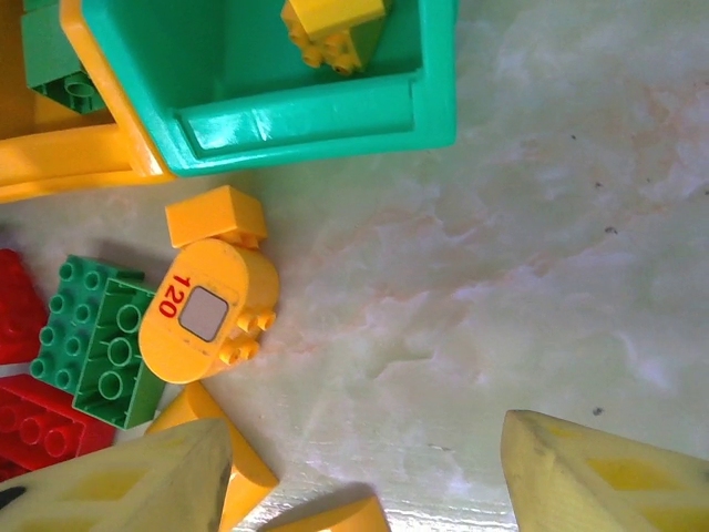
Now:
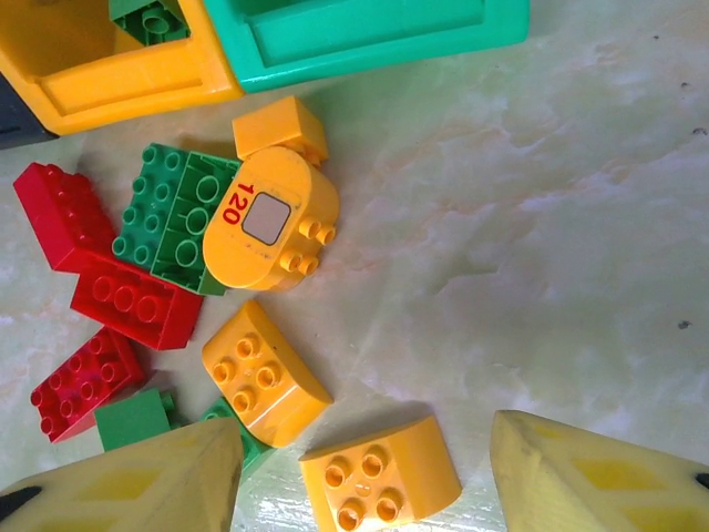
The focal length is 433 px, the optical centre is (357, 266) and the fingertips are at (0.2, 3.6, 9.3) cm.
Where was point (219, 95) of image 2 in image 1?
[151, 179]
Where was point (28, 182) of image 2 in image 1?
out of view
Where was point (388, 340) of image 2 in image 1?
[330, 422]
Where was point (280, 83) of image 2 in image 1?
[214, 171]
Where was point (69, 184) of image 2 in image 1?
out of view
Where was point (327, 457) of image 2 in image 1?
out of view
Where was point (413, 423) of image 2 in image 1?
[357, 505]
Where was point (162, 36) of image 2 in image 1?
[88, 99]
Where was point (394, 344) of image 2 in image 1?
[337, 426]
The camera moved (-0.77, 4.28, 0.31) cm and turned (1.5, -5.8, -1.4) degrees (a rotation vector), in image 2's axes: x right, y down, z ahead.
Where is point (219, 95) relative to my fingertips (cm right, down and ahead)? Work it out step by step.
Same point in image 1: (151, 179)
Lens distortion: small
Without the rotation = (151, 179) rotated by (-1.5, 5.8, 1.4) degrees = (205, 190)
Shift in y = 190 - 95 = 95 px
Pixels from centre = 190 - 266 = -76 px
Depth = (focal length · move down - pixels from centre · move ahead) / shift = (433 · 4.28 - (-76) · 0.31) / 95 = (1853.24 - (-23.56)) / 95 = 1876.8 / 95 = 19.8 cm
Right of the camera = (x - centre x) · depth / focal length = (219 - 357) · 19.8 / 433 = -6.3 cm
Down from the camera = (y - centre y) · depth / focal length = (95 - 266) · 19.8 / 433 = -7.8 cm
Offset = (right, down, depth) - fingertips = (-6.3, -7.8, 19.8) - (0.2, 3.6, 9.3) = (-6.5, -11.4, 10.5) cm
Between the fingers? no
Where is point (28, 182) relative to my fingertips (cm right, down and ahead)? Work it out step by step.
Same point in image 1: out of view, so can't triangulate
Depth ≈ 23.4 cm
Right of the camera ≈ -18.1 cm
Down from the camera ≈ -4.6 cm
Offset = (right, down, depth) - fingertips = (-18.1, -4.6, 23.4) - (0.2, 3.6, 9.3) = (-18.3, -8.2, 14.1) cm
Between the fingers? no
